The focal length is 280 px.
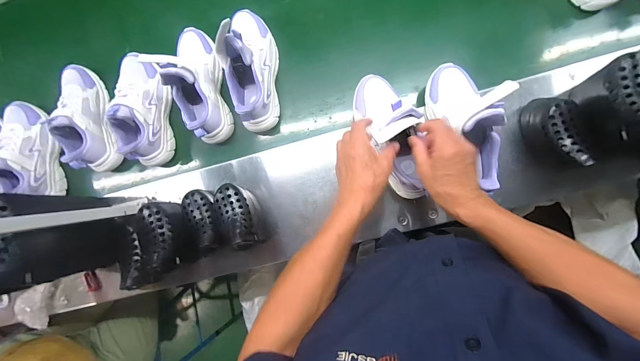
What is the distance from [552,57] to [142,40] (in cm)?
88.8

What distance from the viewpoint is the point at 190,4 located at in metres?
0.665

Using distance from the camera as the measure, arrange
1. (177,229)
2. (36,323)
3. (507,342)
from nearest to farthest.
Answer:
(507,342) → (177,229) → (36,323)

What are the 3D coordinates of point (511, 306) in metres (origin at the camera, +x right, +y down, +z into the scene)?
(0.164, 0.108, 0.240)

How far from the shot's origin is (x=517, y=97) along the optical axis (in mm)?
539

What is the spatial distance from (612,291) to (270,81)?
0.577 m

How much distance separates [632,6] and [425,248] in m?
0.665

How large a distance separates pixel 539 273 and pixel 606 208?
0.821 meters

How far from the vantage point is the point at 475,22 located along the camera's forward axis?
1.892ft

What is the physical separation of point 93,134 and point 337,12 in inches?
22.90

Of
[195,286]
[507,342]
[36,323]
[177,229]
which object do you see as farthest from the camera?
[195,286]

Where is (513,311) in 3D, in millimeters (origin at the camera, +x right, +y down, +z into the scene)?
(161, 109, 234)

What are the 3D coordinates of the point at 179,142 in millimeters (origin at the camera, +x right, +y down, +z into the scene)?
(-337, -92, 675)

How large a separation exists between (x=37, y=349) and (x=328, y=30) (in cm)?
107.1

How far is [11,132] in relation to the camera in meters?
0.609

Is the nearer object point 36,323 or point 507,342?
point 507,342

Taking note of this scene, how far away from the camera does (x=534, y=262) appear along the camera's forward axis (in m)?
0.316

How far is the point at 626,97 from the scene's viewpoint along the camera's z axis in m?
0.395

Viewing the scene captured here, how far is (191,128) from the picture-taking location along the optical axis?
1.762ft

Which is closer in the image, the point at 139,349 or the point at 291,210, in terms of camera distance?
the point at 291,210

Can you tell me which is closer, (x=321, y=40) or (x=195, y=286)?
(x=321, y=40)

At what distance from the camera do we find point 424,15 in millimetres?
590

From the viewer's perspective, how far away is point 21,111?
0.635 meters
